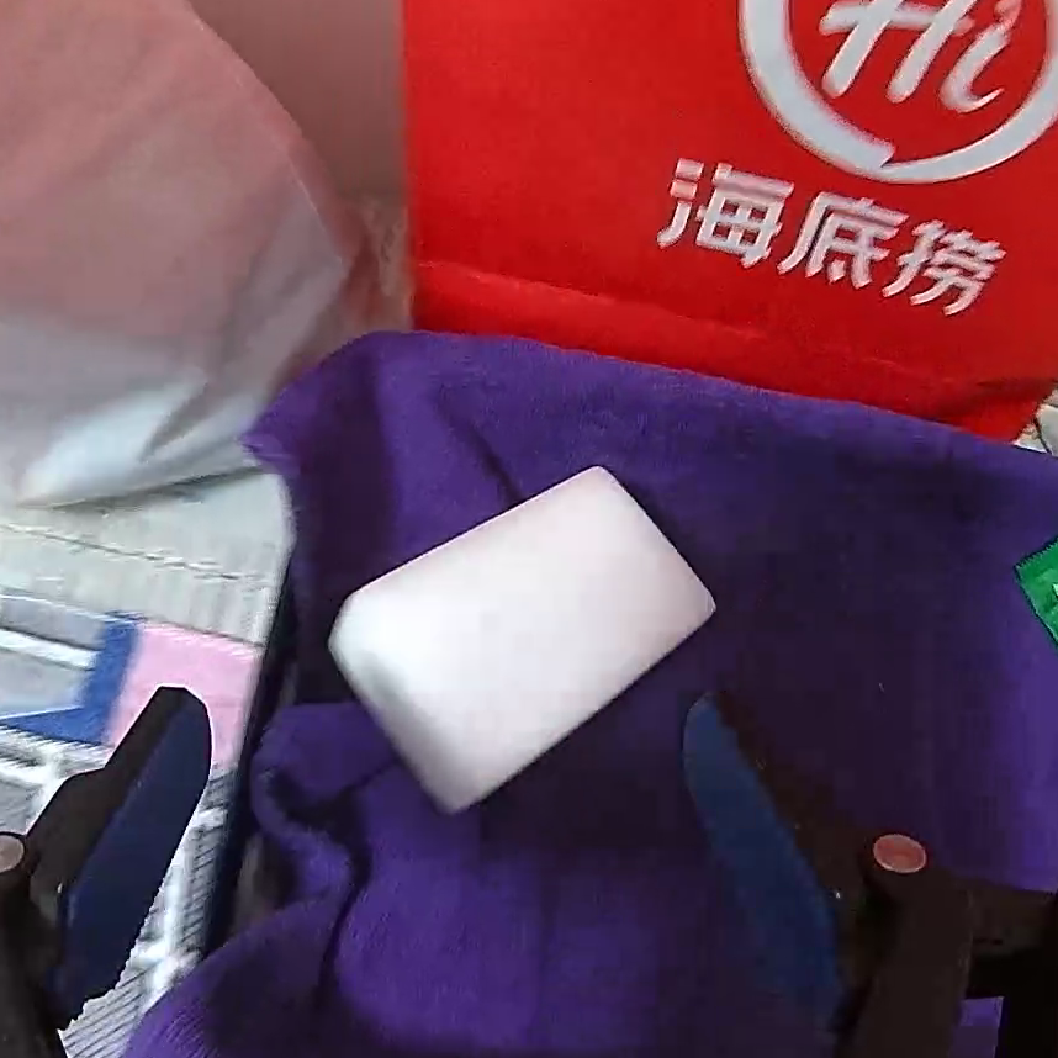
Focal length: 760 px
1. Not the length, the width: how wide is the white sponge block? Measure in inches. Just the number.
2.0
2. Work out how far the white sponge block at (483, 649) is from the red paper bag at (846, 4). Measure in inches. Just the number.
6.3
